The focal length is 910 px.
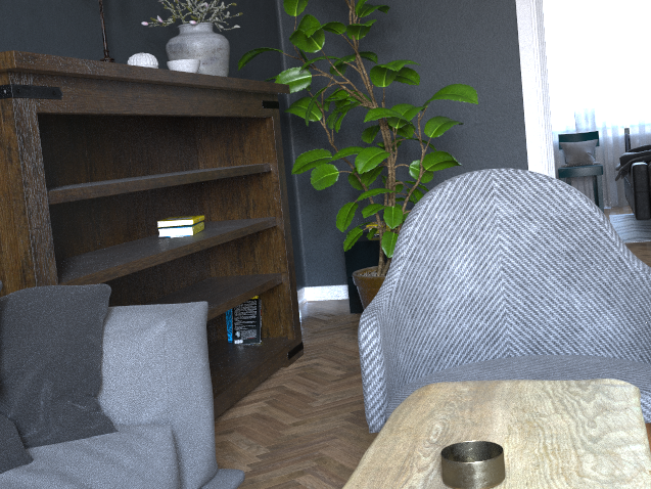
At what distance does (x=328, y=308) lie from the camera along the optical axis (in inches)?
199

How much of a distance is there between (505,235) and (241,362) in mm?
1828

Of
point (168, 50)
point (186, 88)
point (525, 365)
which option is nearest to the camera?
point (525, 365)

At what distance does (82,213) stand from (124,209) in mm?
278

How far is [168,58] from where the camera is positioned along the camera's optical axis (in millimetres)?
3509

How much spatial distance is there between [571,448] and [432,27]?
4.28 metres

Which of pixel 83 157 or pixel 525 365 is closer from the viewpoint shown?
pixel 525 365

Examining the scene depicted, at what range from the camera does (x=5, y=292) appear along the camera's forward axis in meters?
2.20

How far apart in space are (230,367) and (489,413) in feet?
8.07

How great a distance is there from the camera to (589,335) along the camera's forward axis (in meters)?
1.89

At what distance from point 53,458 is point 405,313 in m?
0.71

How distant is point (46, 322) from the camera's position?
1713 millimetres

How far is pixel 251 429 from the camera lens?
118 inches

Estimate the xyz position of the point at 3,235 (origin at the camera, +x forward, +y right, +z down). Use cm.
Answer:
(218, -76, -2)

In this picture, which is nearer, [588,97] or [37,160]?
[37,160]

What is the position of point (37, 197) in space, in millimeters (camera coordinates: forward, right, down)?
(2191, -681, -111)

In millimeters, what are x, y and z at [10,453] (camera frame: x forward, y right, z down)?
(1505, -508, 337)

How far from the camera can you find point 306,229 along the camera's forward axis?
5.35 meters

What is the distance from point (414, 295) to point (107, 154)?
5.69 feet

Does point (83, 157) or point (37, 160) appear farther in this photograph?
point (83, 157)

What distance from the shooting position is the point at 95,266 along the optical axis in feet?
8.64

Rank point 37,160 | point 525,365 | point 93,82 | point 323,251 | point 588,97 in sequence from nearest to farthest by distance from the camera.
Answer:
point 525,365
point 37,160
point 93,82
point 323,251
point 588,97

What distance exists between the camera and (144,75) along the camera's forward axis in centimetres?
264
